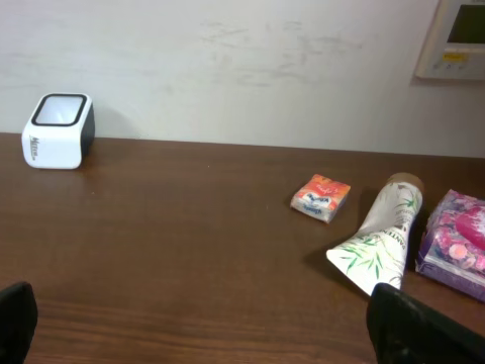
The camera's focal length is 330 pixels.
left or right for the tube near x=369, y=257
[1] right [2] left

[1]

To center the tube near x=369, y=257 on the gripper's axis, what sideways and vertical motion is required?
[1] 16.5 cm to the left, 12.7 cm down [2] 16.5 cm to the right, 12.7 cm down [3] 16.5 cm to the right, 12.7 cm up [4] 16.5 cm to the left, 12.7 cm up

[2]

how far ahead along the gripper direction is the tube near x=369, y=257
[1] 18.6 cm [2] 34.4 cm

[1]

